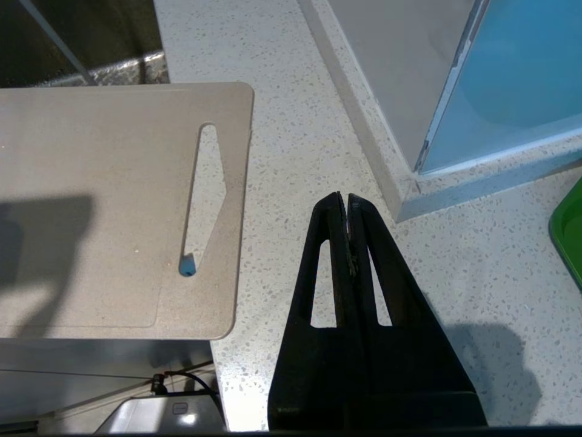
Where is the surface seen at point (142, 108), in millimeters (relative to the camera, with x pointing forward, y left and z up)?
(379, 141, 105)

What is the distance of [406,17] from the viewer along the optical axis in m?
0.23

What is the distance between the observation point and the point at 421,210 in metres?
0.33

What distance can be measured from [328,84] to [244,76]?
3.54 inches

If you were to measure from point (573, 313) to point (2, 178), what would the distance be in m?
0.49

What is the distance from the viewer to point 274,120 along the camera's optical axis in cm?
38.7

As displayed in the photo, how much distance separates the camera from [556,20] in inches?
7.19

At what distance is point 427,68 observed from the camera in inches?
8.82

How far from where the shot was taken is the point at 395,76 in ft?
0.89

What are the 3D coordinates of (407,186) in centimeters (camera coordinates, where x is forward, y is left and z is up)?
(30.2, -9.1, 2.5)

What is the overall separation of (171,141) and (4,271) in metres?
0.17

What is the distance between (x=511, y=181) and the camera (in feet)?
1.07

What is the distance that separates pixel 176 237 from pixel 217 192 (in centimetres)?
5.3

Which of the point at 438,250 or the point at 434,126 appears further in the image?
the point at 438,250

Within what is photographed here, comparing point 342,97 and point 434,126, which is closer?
point 434,126

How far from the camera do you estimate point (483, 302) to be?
0.29 meters

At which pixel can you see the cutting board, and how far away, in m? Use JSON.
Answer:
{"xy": [70, 201], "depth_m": 0.338}

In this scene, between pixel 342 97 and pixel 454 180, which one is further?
pixel 342 97
